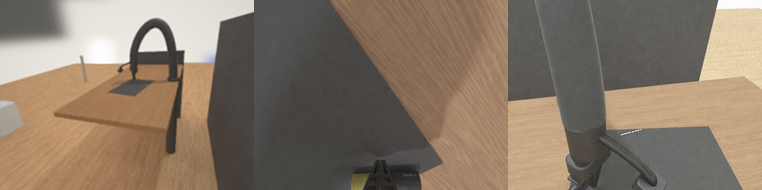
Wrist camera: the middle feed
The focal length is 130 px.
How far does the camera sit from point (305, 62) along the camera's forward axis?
85 millimetres

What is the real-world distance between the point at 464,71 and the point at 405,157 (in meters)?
0.093

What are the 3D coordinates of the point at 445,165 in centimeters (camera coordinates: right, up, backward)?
(6.9, -7.6, -13.8)

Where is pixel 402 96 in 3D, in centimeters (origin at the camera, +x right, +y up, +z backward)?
(1.7, -0.1, -10.2)

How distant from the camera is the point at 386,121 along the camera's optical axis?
10.8 centimetres

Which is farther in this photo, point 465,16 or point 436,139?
point 436,139

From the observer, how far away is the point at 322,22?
77 millimetres

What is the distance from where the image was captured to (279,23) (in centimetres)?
7.6

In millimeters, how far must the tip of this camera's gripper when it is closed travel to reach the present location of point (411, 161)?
34

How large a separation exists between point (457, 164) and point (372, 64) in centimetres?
13.9

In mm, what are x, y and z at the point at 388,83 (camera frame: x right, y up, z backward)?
(6, 9, -97)

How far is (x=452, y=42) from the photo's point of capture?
0.286ft

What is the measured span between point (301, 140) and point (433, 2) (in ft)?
0.468

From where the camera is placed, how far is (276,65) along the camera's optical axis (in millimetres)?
85

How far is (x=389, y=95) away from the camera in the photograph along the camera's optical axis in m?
0.098

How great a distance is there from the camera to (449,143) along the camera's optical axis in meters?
0.125

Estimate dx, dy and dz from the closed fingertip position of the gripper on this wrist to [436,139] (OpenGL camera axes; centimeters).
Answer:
(5.4, 2.0, -0.4)

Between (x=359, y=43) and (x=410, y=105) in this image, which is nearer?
(x=359, y=43)

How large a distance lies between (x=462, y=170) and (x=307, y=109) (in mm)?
171

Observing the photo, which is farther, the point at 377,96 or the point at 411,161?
the point at 411,161

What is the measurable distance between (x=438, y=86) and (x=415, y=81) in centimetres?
1.9

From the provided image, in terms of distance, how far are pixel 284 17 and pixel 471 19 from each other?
11.5cm

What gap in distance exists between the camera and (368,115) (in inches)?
4.12
